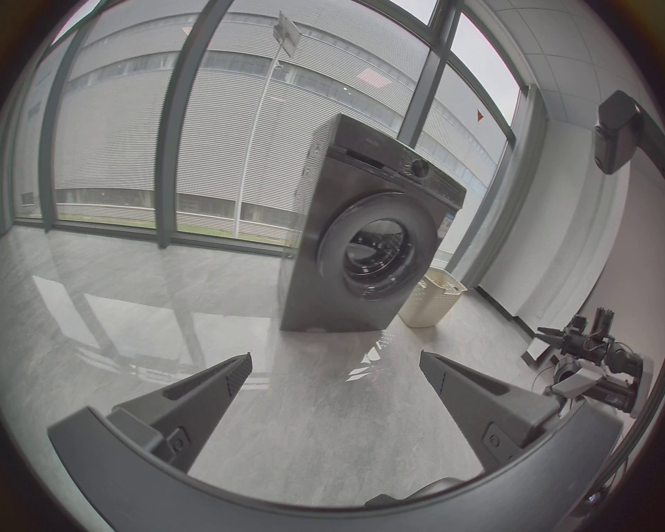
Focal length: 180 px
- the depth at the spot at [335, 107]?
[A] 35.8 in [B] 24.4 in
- [A] 35.8 in
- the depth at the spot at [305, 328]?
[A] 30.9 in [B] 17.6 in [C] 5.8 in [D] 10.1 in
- [A] 30.9 in
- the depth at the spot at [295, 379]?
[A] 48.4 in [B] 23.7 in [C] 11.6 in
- [B] 23.7 in
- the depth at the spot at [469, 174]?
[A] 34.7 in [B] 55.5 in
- [B] 55.5 in
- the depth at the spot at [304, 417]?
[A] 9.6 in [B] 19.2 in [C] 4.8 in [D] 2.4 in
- [B] 19.2 in
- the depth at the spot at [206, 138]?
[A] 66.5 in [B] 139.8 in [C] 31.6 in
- [C] 31.6 in
